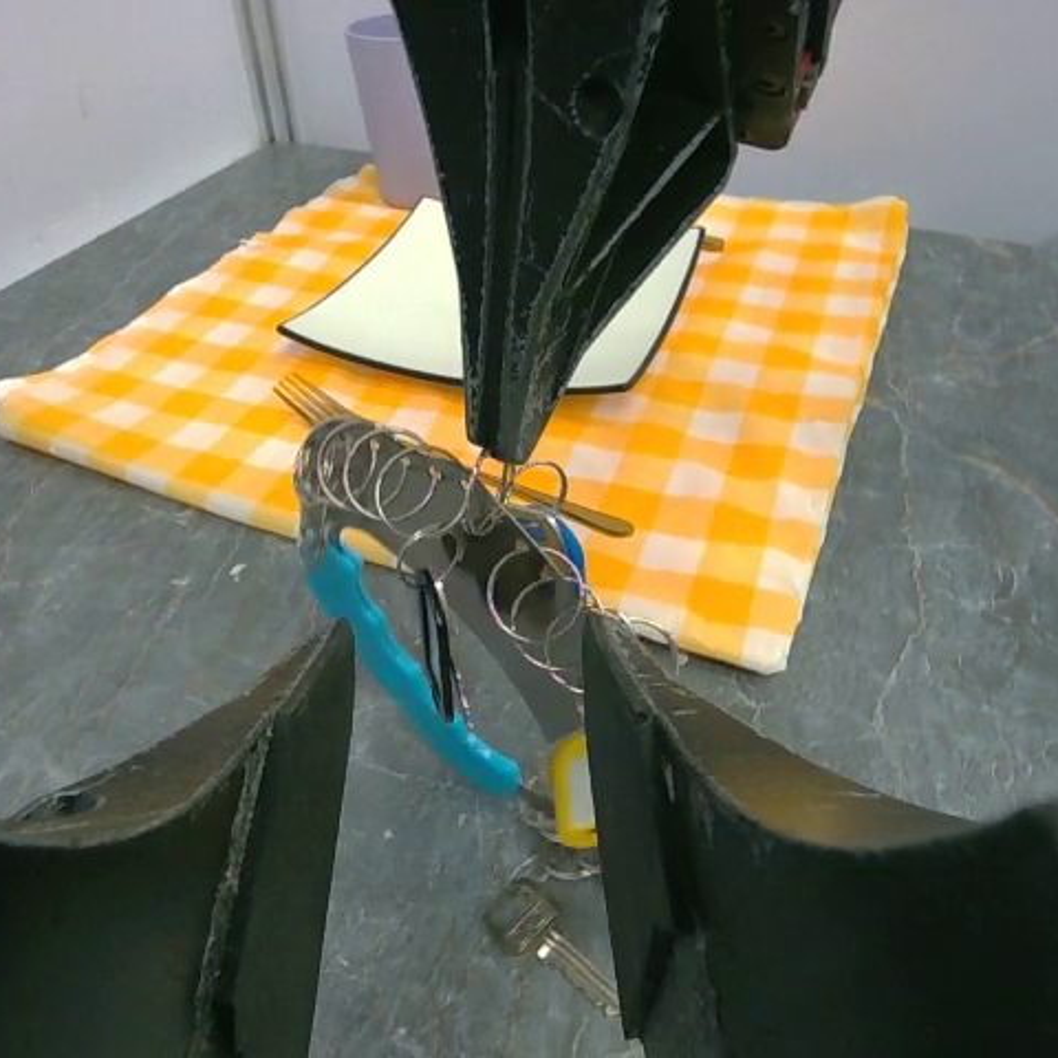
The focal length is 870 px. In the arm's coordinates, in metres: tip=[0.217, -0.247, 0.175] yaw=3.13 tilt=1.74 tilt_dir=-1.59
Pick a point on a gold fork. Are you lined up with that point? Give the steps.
Gold fork: at (298, 391)
Where the gripper would land, going straight down: (516, 1010)
Offset right in the picture ≈ -0.113 m
Offset up in the picture ≈ 0.321 m
Picture right, in the arm's axes = (cos(yaw), sin(yaw)) = (cos(3.13), sin(3.13)) = (-1.000, 0.012)
Picture up, in the arm's axes = (-sin(yaw), cos(yaw)) = (-0.012, -1.000)
Move = offset right × picture right + offset up × picture up = -0.113 × (-1.000, 0.012) + 0.321 × (-0.012, -1.000) = (0.109, -0.322) m
Goal = tip + move = (0.217, -0.247) + (0.109, -0.322) = (0.326, -0.569) m
Distance to move = √(0.109² + (-0.322)²) = 0.340 m
Lined up (within 0.02 m)? 0.340 ≥ 0.02, so no
